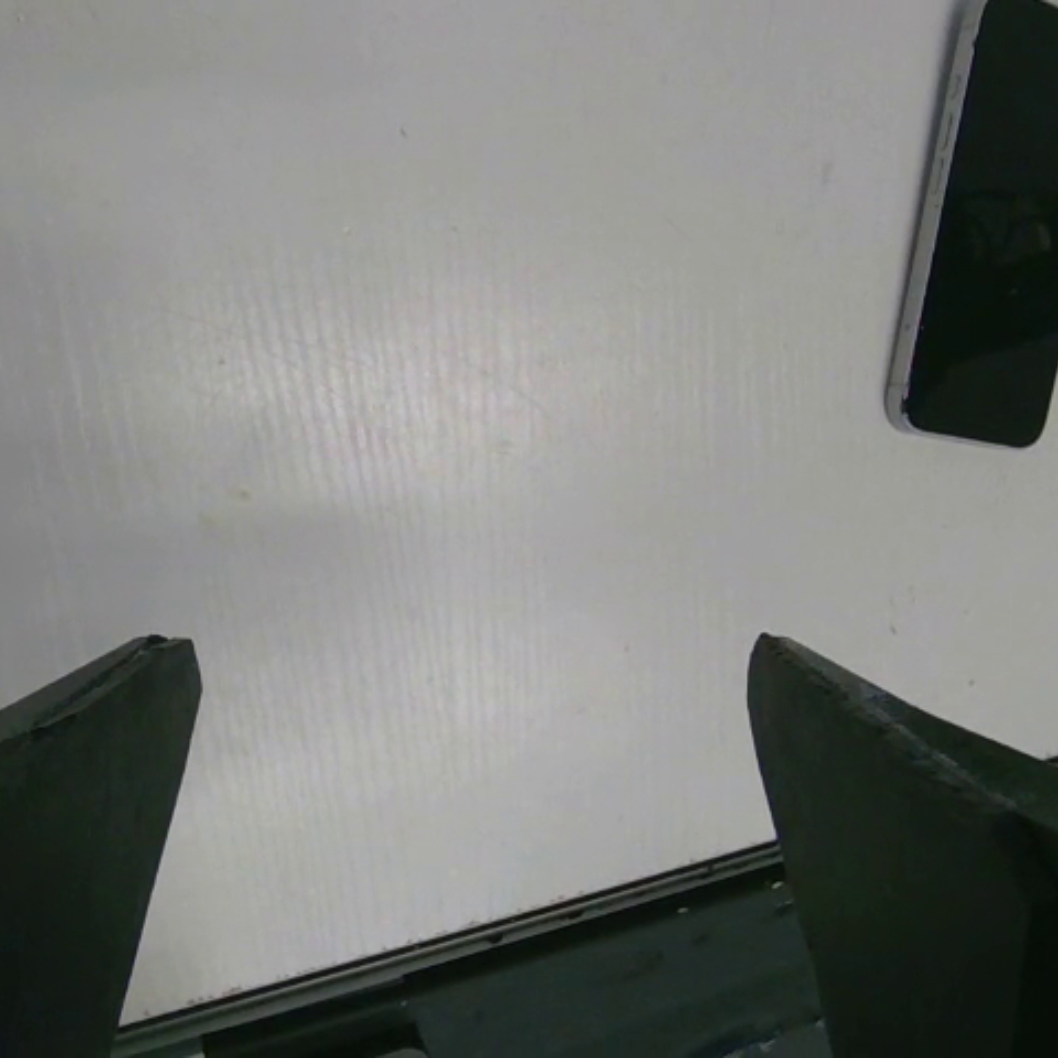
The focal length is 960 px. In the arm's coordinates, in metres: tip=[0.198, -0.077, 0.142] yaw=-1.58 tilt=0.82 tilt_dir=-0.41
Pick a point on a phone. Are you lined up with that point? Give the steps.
Phone: at (1039, 65)
Going straight down, the gripper lands at: (300, 564)
Error right in the picture ≈ 0.249 m
Error up in the picture ≈ 0.161 m
Picture right, in the arm's axes = (cos(yaw), sin(yaw)) = (cos(-1.58), sin(-1.58)) = (-0.009, -1.000)
Picture up, in the arm's axes = (-sin(yaw), cos(yaw)) = (1.000, -0.009)
Move = error right * picture right + error up * picture up = 0.249 * (-0.009, -1.000) + 0.161 * (1.000, -0.009) = (0.159, -0.250) m
New position = tip + move = (0.198, -0.077) + (0.159, -0.250) = (0.357, -0.327) m
Distance to move = sqrt(0.159^2 + (-0.250)^2) = 0.296 m
Lined up (within 0.02 m)? 0.296 >= 0.02, so no
